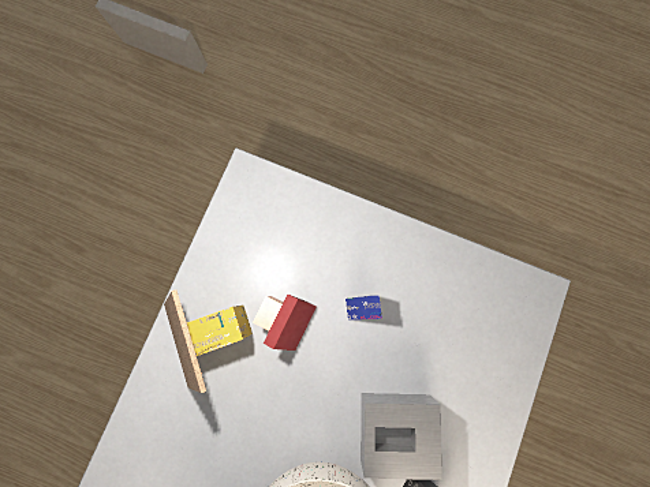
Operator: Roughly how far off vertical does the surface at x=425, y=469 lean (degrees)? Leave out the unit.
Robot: 90
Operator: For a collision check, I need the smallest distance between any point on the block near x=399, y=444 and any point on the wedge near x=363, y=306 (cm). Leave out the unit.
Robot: 13.8
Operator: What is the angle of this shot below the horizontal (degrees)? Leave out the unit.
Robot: 83
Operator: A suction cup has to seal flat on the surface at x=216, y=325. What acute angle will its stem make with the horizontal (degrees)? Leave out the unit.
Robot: 90
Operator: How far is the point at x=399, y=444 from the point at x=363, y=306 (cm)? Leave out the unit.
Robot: 25.1
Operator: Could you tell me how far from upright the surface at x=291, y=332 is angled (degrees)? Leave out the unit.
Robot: 20
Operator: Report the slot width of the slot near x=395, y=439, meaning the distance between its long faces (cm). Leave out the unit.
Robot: 3.9
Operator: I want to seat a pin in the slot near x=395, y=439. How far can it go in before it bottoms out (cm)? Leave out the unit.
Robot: 4.0
